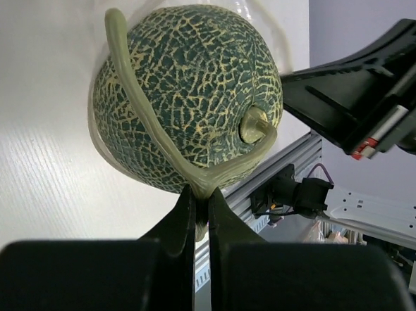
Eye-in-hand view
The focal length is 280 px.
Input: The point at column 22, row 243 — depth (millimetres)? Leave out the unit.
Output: 33
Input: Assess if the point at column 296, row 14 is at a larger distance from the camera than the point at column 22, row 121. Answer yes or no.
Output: yes
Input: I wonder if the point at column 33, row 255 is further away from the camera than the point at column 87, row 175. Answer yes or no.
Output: no
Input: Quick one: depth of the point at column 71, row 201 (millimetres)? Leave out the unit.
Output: 336
